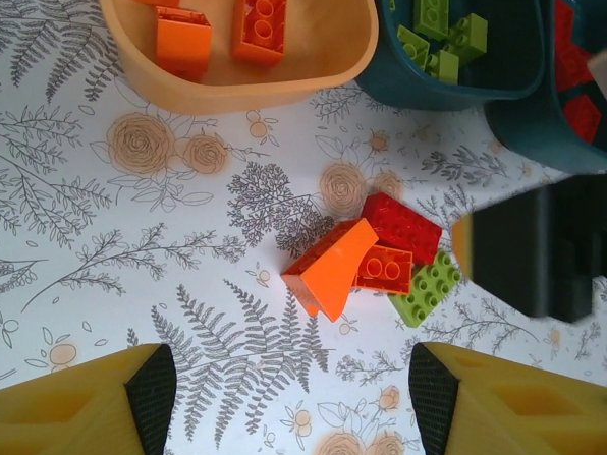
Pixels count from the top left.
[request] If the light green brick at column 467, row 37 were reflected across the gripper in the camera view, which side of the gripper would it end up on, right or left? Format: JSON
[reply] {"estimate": "left"}
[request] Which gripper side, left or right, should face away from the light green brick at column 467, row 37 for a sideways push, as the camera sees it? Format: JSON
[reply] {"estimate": "left"}
